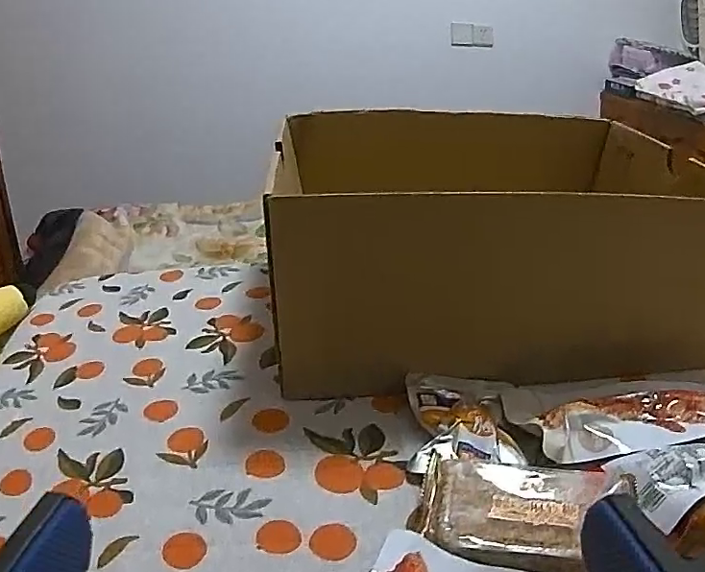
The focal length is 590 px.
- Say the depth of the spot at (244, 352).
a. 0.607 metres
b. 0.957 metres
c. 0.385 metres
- c. 0.385 metres
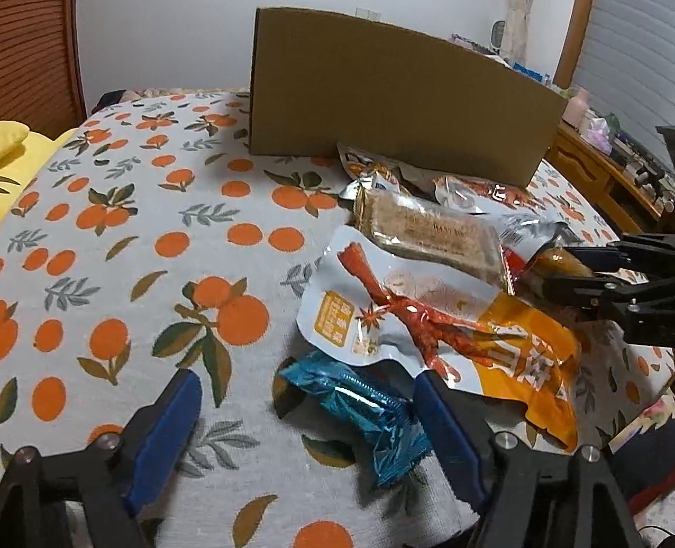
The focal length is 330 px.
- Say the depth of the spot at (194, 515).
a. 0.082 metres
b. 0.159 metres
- a. 0.082 metres
